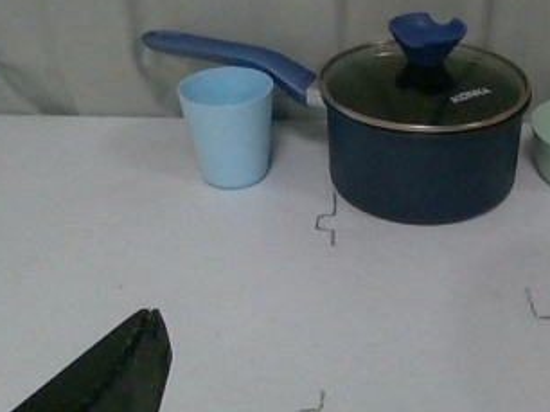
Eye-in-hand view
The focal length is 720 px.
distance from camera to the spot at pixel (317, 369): 17 inches
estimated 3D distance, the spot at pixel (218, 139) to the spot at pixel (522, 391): 12 inches
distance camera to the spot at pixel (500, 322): 18 inches
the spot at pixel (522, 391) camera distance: 16 inches
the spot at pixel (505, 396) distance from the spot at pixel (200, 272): 9 inches
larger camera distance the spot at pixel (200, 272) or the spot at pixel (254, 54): the spot at pixel (254, 54)
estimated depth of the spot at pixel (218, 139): 23 inches
